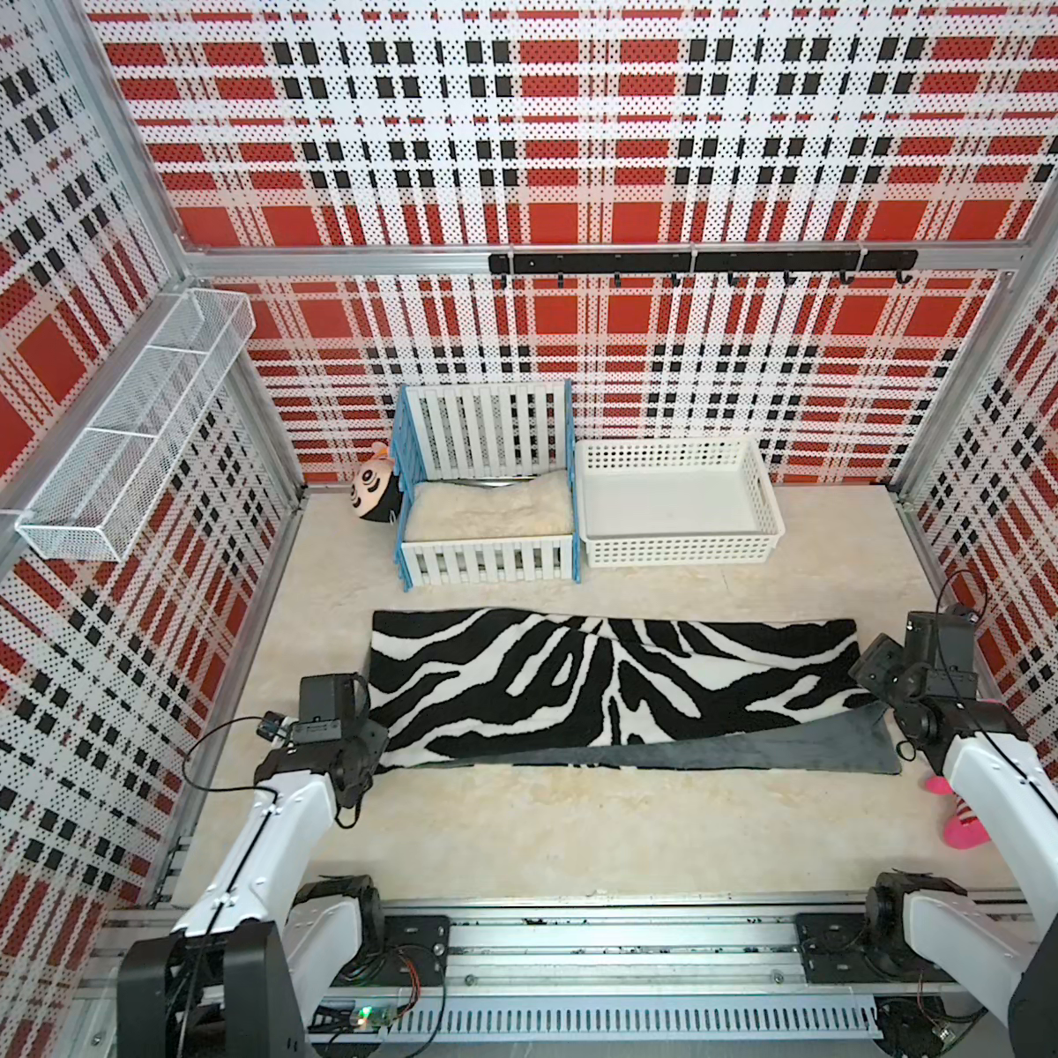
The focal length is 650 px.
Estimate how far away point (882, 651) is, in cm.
77.5
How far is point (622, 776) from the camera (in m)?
0.886
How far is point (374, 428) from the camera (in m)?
1.208
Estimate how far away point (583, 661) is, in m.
0.972
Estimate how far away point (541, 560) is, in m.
1.057
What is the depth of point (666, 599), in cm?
108.4
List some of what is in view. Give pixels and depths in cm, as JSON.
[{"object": "panda plush toy", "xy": [375, 492], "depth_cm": 111.5}]
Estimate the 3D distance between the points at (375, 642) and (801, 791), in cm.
65.3
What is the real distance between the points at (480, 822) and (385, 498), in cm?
55.8
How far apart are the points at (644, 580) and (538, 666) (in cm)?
25.2
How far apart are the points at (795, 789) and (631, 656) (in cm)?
28.6
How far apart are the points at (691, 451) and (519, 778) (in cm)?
67.3
